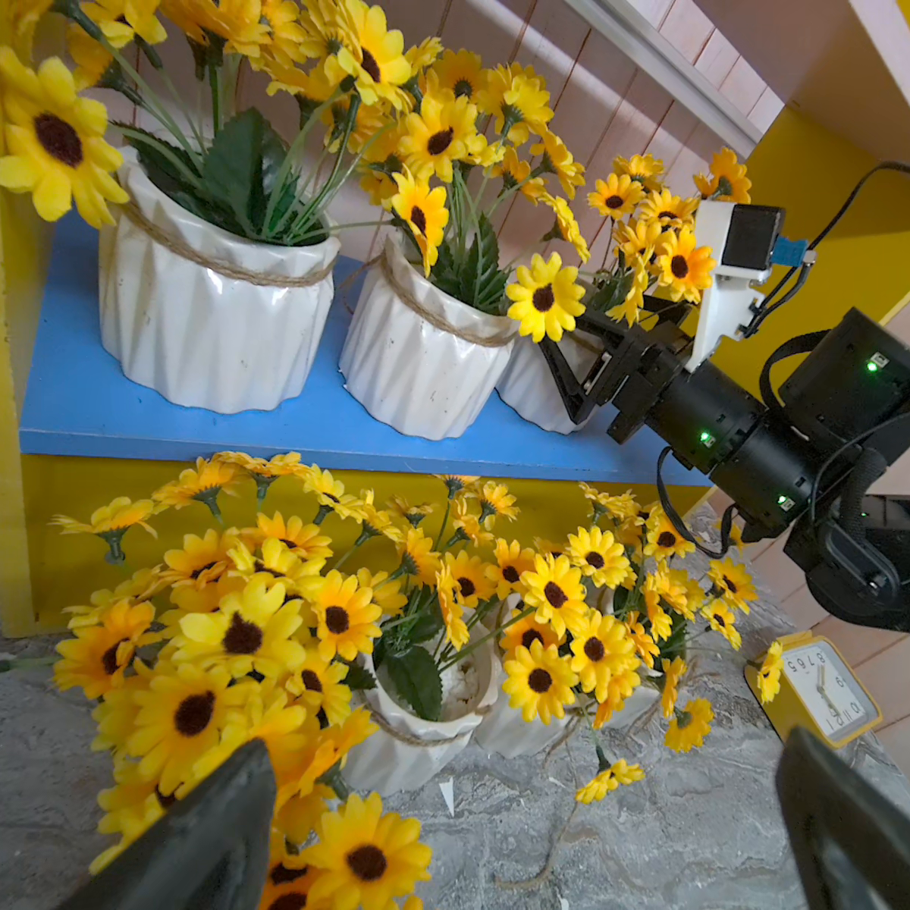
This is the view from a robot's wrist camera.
Operator: Need to know: does aligning with the blue board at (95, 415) require a leftward move of the jaws? Reply YES or NO.
Robot: YES.
Operator: In which lateral direction, left or right, does the white ribbed sunflower pot at (212, 305) sit relative to the gripper?
Robot: Left.
Operator: Along the line the hand is pointing, how far ahead of the fingertips does the blue board lie?
Robot: 0.130 metres.
